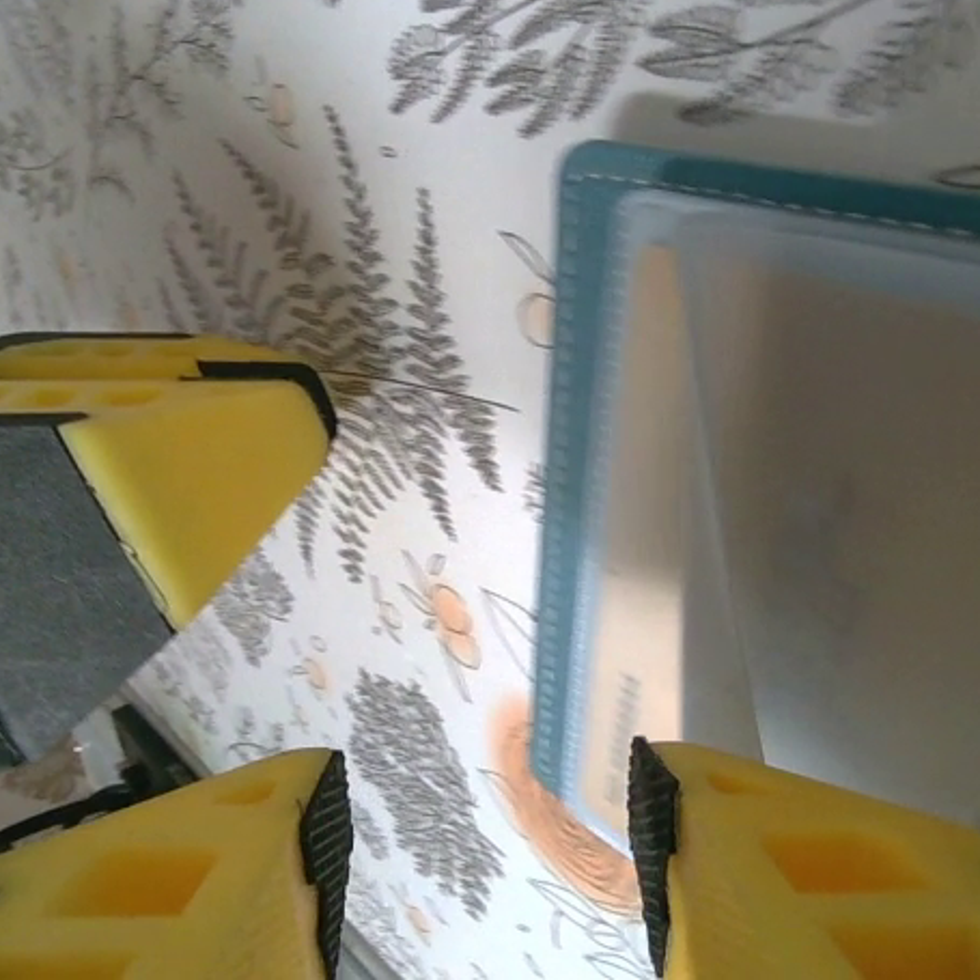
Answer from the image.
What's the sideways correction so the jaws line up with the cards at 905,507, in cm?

The horizontal offset in the image from the tool tip to the cards at 905,507 is 4.1 centimetres right.

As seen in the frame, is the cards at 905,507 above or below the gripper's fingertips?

In the frame, the cards at 905,507 is above the gripper's fingertips.

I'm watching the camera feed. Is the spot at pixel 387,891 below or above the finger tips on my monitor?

The spot at pixel 387,891 appears below the finger tips in the picture.

